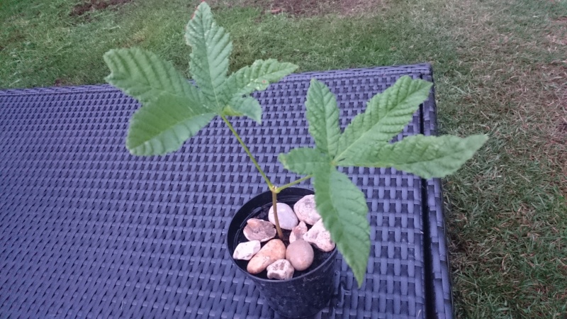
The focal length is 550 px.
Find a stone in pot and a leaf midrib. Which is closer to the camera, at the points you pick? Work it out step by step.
Stone in pot: at (266, 256), depth ~ 51.6 cm
Leaf midrib: at (369, 129), depth ~ 46.3 cm
Comparison: 46.3 < 51.6
Closer to the camera: leaf midrib
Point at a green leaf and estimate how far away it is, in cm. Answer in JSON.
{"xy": [422, 154], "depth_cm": 40.8}
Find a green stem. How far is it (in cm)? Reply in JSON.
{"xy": [248, 152], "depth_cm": 45.4}
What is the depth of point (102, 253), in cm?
67.0
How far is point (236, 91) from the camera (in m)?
0.465
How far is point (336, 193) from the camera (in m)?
0.408
